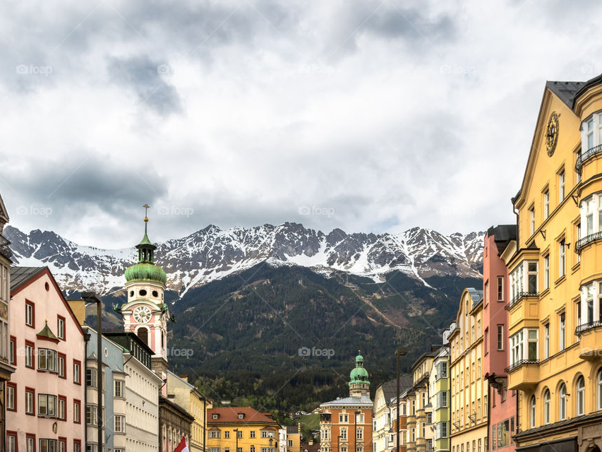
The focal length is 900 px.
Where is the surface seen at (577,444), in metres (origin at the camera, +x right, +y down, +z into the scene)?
(10.75, 8.48, 34.98)

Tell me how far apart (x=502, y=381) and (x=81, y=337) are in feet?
102

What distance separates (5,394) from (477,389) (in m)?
32.5

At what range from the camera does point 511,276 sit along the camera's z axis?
47447 mm

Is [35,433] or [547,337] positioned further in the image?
[35,433]

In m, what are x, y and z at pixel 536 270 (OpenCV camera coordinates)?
(11.48, 2.15, 43.98)

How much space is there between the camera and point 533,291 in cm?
4373

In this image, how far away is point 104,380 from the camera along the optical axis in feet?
238

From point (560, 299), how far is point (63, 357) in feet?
118

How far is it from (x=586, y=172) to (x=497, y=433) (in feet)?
88.6

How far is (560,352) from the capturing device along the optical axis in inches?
1519

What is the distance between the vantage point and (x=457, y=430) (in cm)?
7460

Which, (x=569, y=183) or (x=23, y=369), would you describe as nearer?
(x=569, y=183)

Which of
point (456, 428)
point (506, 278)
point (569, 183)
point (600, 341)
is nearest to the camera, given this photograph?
point (600, 341)

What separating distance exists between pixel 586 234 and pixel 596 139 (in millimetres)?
3497

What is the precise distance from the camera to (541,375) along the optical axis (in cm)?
4248

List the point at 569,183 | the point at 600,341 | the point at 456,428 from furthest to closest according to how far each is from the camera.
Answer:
the point at 456,428, the point at 569,183, the point at 600,341

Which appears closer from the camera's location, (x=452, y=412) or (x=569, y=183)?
(x=569, y=183)

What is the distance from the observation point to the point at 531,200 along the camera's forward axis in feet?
150

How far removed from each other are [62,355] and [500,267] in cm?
2997

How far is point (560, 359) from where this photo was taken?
38.9 m

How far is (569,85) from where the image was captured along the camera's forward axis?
133ft

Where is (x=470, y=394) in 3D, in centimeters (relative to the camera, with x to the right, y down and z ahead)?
(1289, 1281, 6854)
